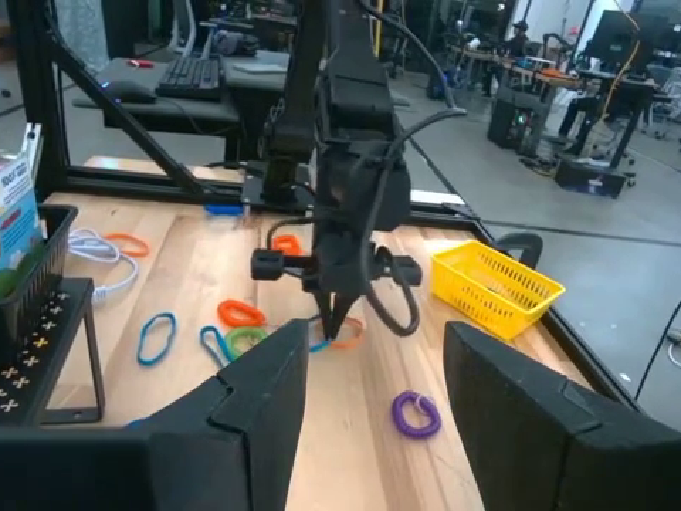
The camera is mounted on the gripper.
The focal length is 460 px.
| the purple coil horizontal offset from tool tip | Right by 58 millimetres |
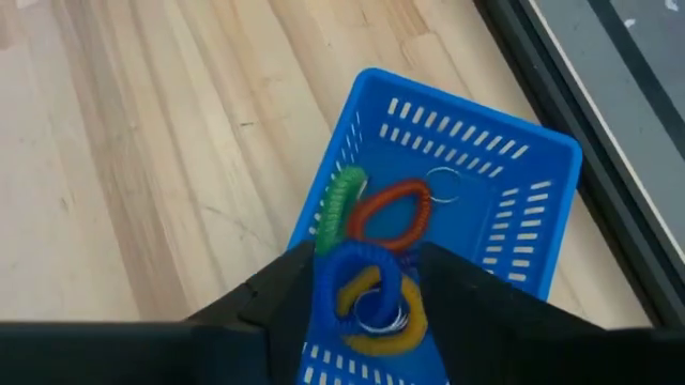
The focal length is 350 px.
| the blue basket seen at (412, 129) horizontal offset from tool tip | Right by 30 millimetres |
